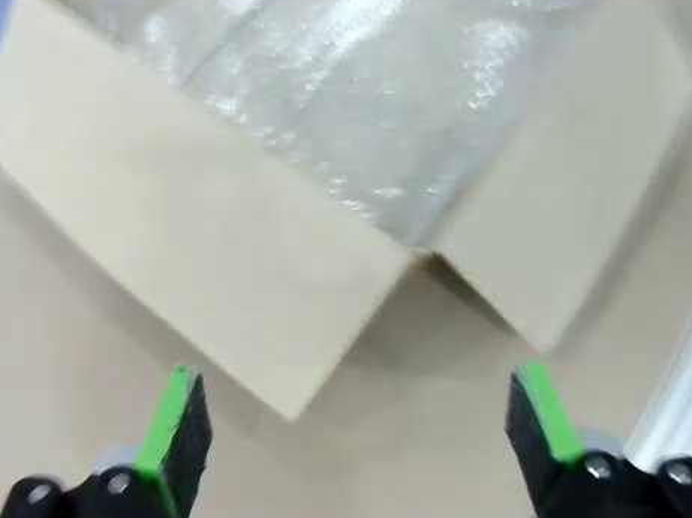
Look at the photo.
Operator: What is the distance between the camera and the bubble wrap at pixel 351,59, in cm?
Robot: approx. 38.0 centimeters
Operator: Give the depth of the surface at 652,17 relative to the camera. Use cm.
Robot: approx. 29.7 centimeters
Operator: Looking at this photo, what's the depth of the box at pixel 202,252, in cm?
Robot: approx. 30.7 centimeters
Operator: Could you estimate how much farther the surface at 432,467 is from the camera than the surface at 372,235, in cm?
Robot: approx. 8.3 centimeters
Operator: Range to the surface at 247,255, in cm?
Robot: approx. 29.8 centimeters
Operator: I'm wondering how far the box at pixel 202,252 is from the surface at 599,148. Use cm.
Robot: approx. 24.3 centimeters
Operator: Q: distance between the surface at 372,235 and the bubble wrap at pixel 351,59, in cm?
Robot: approx. 17.4 centimeters
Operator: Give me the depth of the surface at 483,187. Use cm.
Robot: approx. 26.0 centimeters
